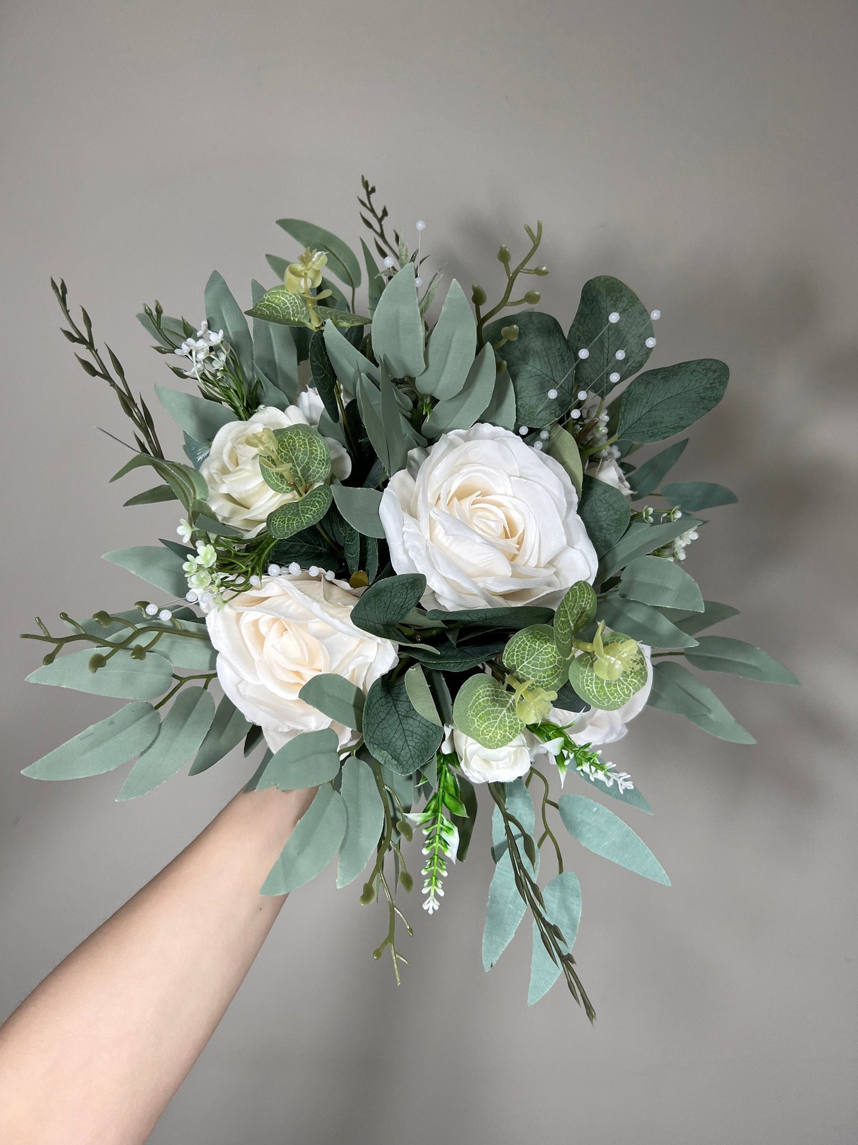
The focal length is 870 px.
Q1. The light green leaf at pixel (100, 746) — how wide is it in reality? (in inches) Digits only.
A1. 0.9

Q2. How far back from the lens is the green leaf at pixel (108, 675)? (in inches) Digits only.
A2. 15.5

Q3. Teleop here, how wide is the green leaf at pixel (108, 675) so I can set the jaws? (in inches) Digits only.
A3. 0.8

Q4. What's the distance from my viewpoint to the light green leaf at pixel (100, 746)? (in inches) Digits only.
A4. 15.8

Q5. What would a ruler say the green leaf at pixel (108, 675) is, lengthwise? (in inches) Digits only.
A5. 2.5

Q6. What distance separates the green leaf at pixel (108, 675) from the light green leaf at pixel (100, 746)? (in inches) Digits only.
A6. 1.4

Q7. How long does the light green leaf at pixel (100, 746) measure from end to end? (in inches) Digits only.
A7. 2.6

